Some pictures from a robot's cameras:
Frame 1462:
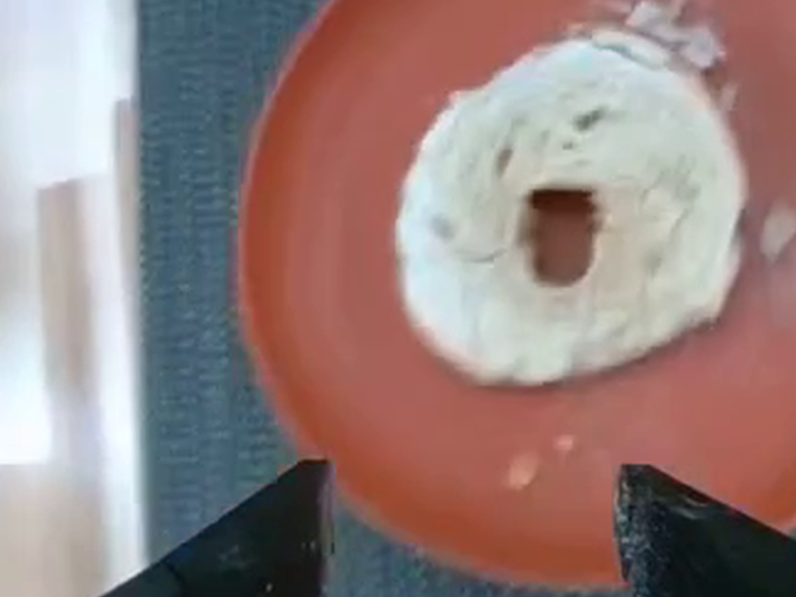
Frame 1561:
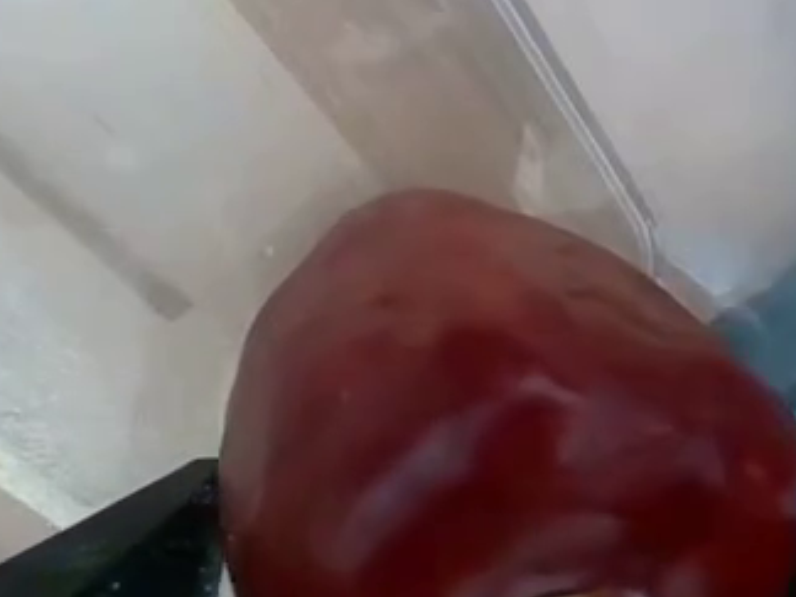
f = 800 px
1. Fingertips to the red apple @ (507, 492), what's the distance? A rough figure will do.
Estimated at 36 millimetres.
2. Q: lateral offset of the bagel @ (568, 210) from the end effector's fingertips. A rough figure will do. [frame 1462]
Just about 34 millimetres to the right.
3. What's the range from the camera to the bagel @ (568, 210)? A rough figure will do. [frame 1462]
It's about 223 millimetres away.
